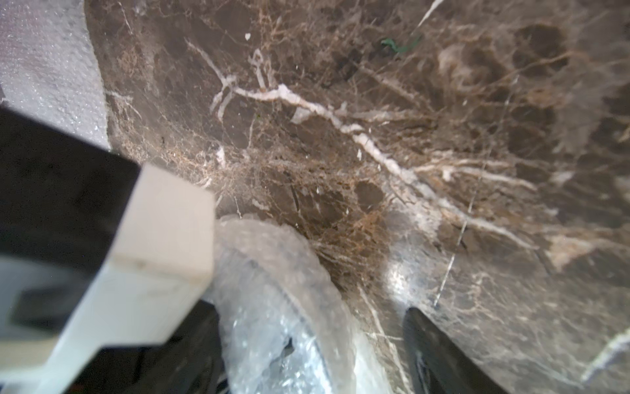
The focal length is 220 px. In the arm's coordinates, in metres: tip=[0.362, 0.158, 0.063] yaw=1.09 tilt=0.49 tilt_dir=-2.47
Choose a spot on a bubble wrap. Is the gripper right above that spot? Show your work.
Bubble wrap: at (64, 71)
Going straight down, the gripper lands at: (351, 260)
Error right in the image ≈ -0.331 m
Error up in the image ≈ 0.131 m
Image right, in the arm's axes = (cos(yaw), sin(yaw)) = (cos(1.09), sin(1.09)) = (0.462, 0.887)
Image up, in the arm's axes = (-sin(yaw), cos(yaw)) = (-0.887, 0.462)
Move = error right × image right + error up × image up = -0.331 × (0.462, 0.887) + 0.131 × (-0.887, 0.462) = (-0.269, -0.233) m
Target = tip + move = (0.362, 0.158) + (-0.269, -0.233) = (0.093, -0.075) m
Distance to move = √((-0.269)² + (-0.233)²) = 0.356 m
Lined up (within 0.02 m)? 0.356 ≥ 0.02, so no
